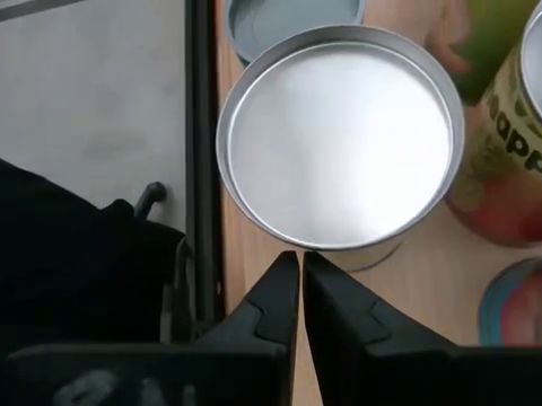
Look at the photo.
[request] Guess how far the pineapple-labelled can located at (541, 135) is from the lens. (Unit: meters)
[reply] 0.094
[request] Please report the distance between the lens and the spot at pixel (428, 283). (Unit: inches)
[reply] 7.0
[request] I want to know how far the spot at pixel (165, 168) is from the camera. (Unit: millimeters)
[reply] 1123
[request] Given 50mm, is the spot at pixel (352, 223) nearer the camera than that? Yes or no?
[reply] No
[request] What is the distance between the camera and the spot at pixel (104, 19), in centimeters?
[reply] 135.5
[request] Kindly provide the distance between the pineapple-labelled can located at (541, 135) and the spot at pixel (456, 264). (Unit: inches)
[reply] 3.9
